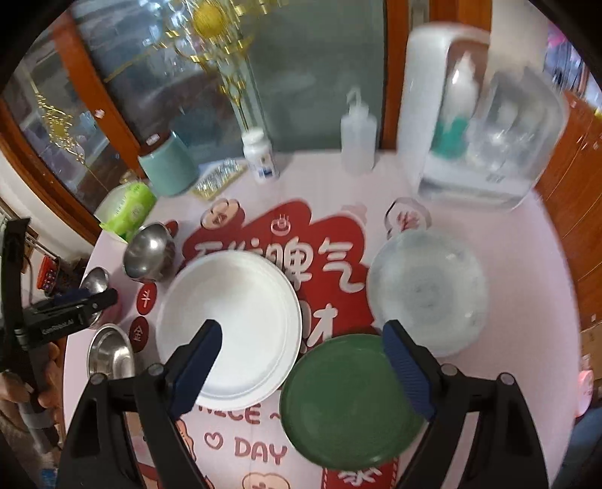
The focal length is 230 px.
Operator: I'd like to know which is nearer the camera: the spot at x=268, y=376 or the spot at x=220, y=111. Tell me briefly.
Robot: The spot at x=268, y=376 is in front.
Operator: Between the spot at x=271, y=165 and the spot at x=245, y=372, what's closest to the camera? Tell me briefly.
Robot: That would be the spot at x=245, y=372.
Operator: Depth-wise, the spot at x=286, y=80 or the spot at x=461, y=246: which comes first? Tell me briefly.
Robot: The spot at x=461, y=246 is the nearer one.
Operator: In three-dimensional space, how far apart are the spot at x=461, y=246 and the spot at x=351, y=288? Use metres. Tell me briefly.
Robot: It comes to 0.176 metres.
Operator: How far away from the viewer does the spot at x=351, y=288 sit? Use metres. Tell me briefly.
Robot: Somewhere near 0.305 metres.
